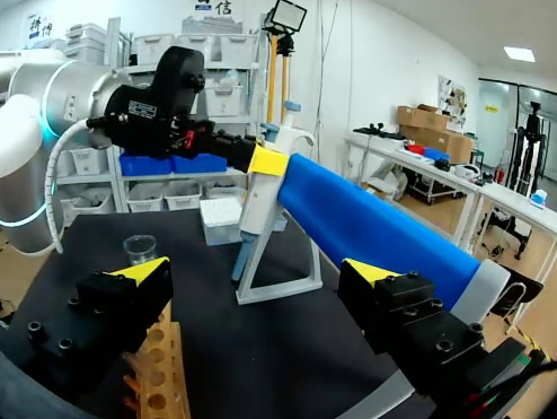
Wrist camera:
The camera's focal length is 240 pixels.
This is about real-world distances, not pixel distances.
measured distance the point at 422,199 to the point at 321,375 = 3.3 m.
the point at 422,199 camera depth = 2.9 m.
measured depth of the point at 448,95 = 3.1 m.
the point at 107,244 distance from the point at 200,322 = 0.3 m.
